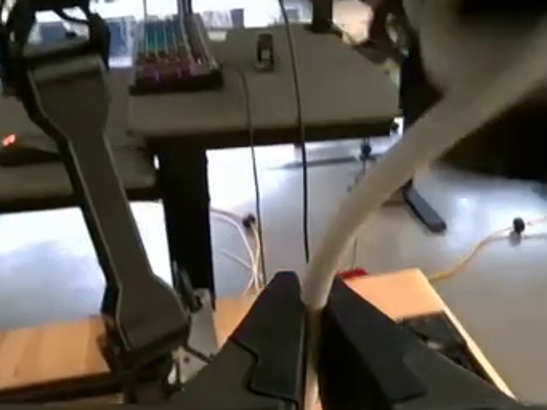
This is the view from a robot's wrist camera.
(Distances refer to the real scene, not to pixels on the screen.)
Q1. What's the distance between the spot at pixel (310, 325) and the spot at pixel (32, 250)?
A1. 2.24 metres

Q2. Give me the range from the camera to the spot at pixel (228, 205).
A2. 2.44 metres

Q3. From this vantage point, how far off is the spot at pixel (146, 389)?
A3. 0.55 metres

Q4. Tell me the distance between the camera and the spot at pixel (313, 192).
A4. 2.55 metres

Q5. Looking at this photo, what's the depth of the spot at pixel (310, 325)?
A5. 0.09 metres

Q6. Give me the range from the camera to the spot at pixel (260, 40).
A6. 1.04 metres

